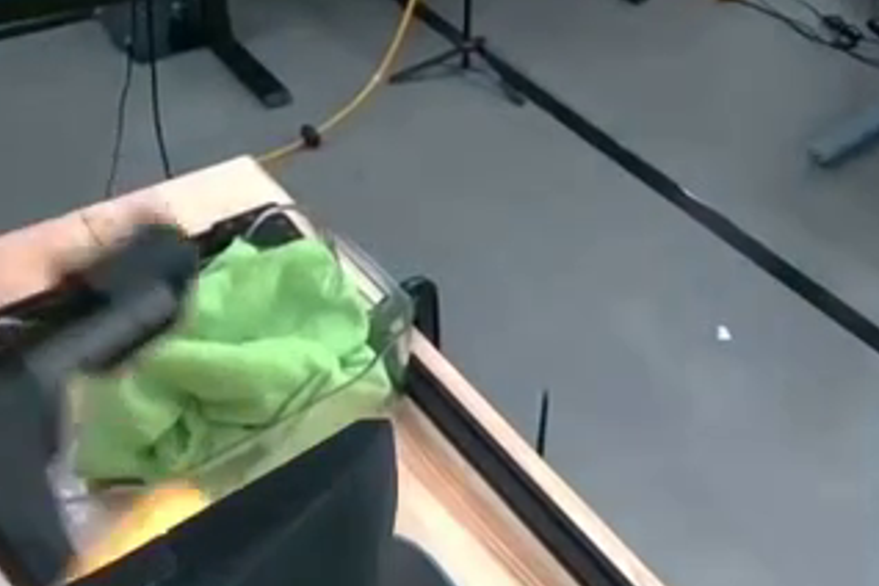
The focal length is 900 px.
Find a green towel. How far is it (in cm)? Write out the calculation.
Location: (261, 374)
Endpoints: (81, 447), (361, 297)
Span in pixels = √((361 - 81)² + (447 - 297)²) = 318 px
Real span ≈ 20.9 cm
Depth = focal length × real span / span in pixels = 900 × 20.9 / 318 = 59.2 cm
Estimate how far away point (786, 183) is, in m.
2.550
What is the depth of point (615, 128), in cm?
266.8
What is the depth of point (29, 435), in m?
0.221
